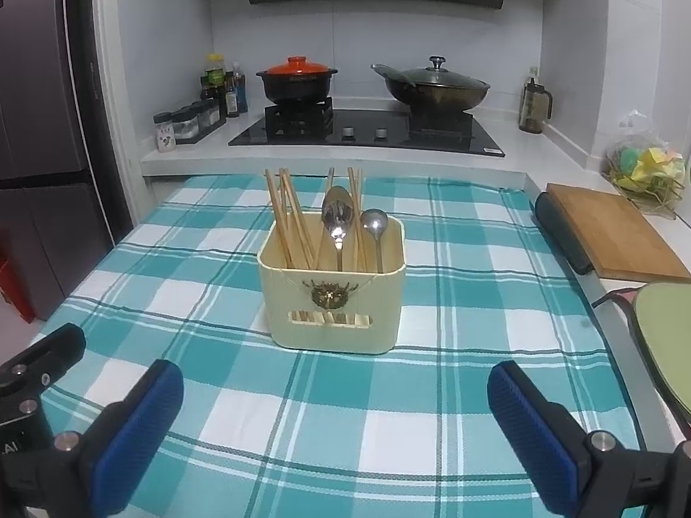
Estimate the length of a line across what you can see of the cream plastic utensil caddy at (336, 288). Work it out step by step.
Real size: about 15.4 cm
Edge pixels: (263, 294), (403, 283)
Size in pixels = sqrt((403 - 263)^2 + (294 - 283)^2) = 140 px
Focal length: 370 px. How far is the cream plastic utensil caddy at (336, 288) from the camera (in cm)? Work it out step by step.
Depth = focal length * real size / size in pixels = 370 * 15.4 / 140 = 40.7 cm
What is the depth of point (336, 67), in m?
1.26
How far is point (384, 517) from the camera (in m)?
0.27
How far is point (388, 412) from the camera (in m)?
0.37
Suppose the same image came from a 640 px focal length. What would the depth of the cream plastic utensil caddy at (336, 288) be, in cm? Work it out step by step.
Depth = focal length * real size / size in pixels = 640 * 15.4 / 140 = 70.4 cm
